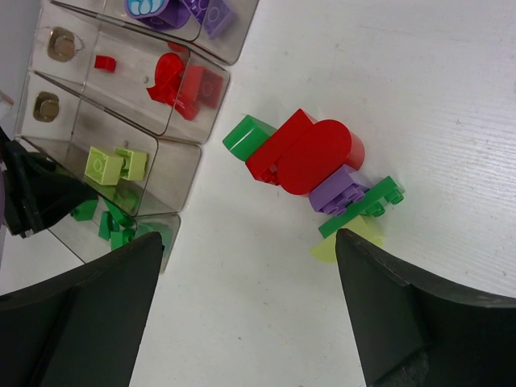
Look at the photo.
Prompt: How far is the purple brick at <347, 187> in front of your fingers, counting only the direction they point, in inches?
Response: 2.0

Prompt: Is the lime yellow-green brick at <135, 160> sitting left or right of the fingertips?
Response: left

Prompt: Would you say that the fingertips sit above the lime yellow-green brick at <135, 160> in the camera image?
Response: no

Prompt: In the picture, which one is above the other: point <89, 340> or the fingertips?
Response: the fingertips

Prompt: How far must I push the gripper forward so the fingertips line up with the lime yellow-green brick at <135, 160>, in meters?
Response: 0.164

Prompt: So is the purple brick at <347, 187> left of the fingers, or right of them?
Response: right

